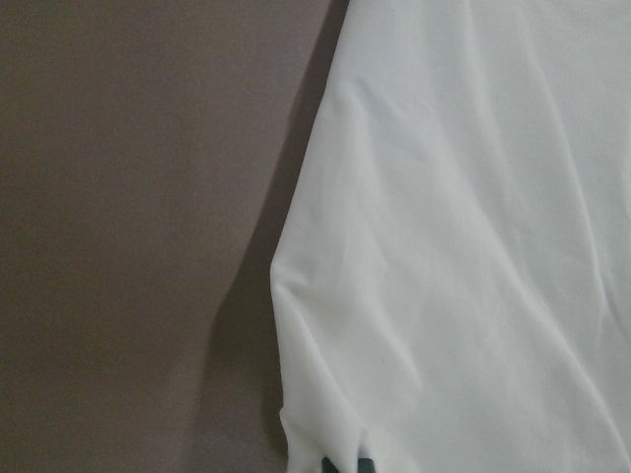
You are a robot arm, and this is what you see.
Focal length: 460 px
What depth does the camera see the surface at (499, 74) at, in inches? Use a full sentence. From the lens, the surface at (499, 74) is about 9.5 in away.
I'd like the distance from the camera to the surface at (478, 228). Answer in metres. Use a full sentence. The surface at (478, 228) sits 0.228 m from the camera.
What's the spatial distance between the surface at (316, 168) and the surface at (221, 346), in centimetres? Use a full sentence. The surface at (221, 346) lies at a distance from the surface at (316, 168) of about 8.1 cm.
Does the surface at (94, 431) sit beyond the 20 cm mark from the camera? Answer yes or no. no
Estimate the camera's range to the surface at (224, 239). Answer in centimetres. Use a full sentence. From where the picture was taken, the surface at (224, 239) is about 17.4 cm away.
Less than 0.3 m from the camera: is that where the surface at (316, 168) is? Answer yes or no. yes
